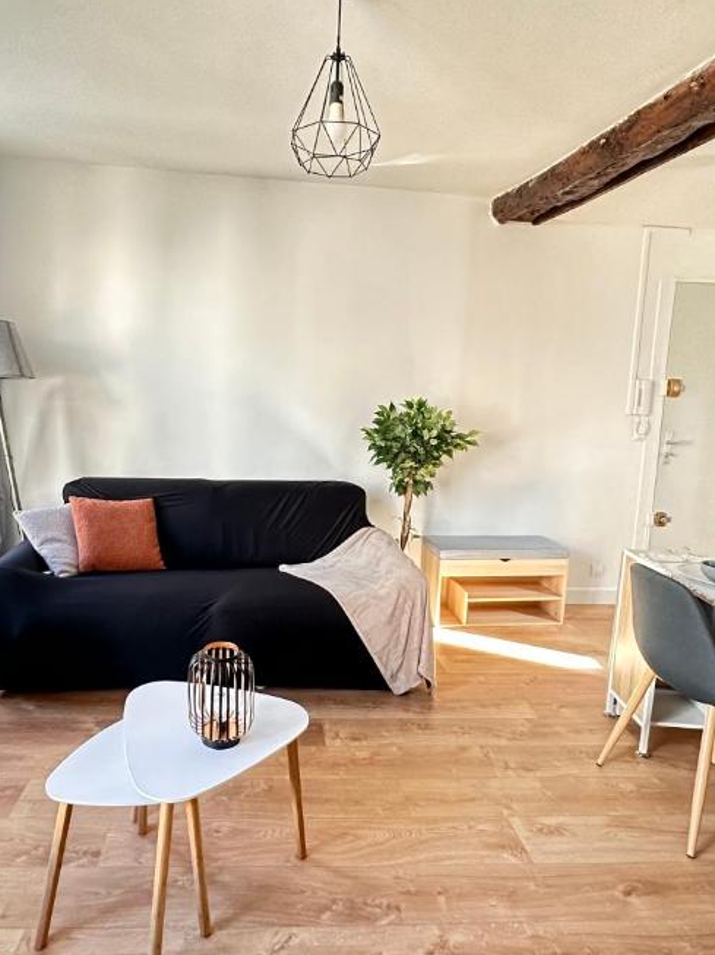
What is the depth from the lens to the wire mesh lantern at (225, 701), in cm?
150.8
